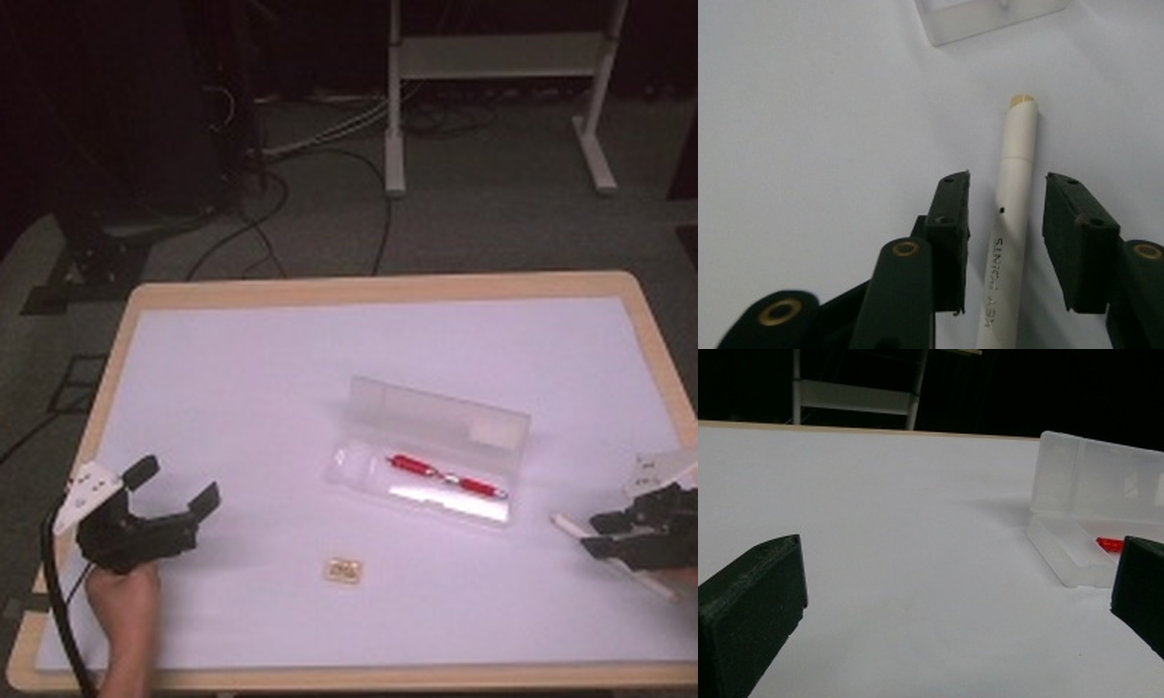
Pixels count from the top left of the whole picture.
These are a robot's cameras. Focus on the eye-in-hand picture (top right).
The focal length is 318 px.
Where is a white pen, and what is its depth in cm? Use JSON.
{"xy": [1016, 211], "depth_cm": 11.6}
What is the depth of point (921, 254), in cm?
6.5
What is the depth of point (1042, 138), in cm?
13.2
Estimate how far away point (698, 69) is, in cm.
16.4
